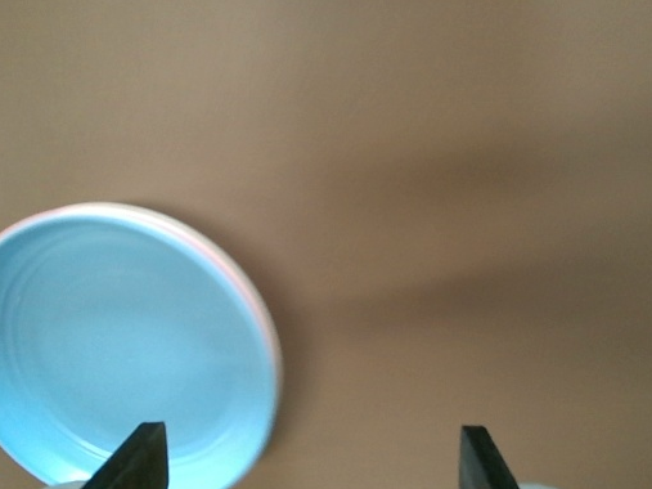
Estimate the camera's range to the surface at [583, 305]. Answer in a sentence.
It's roughly 28.7 centimeters from the lens.

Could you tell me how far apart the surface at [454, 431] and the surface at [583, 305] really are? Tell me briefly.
11.6 centimeters or so.

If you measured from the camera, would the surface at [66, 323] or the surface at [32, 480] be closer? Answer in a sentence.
The surface at [66, 323] sits closer.

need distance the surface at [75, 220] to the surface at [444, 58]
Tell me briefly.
Looks like 22.2 centimeters.

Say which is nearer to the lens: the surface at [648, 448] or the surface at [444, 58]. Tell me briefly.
Going with the surface at [444, 58].

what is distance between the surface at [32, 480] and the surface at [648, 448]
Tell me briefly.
43.2 centimeters

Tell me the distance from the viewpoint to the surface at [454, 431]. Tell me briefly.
Estimated at 32.0 centimeters.

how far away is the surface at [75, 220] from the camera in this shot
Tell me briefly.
Somewhere near 28.6 centimeters.

